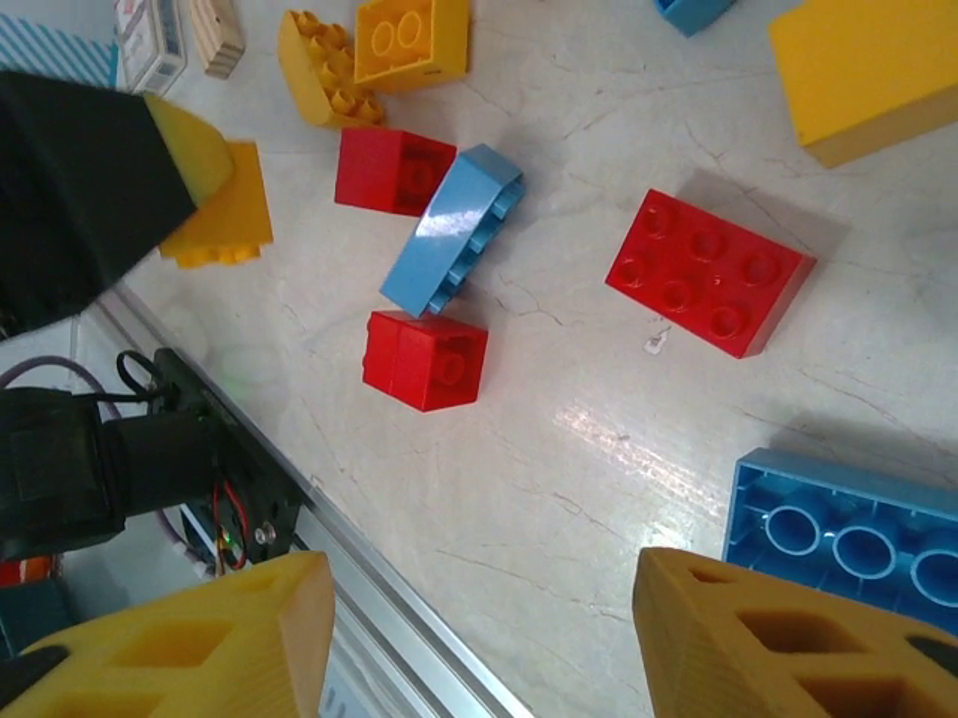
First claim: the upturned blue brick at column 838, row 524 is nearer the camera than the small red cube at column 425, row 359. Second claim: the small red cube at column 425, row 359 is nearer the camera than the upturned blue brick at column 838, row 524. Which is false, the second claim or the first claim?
The second claim.
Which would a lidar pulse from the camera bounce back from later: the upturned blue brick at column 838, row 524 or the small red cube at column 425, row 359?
The small red cube.
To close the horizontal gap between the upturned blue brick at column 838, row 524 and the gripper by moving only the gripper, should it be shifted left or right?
Right.
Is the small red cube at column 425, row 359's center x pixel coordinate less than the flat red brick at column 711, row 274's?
Yes.
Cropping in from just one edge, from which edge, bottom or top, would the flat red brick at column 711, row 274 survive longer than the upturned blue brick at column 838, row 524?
Bottom.
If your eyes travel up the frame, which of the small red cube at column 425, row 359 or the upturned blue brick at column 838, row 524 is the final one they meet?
The small red cube.
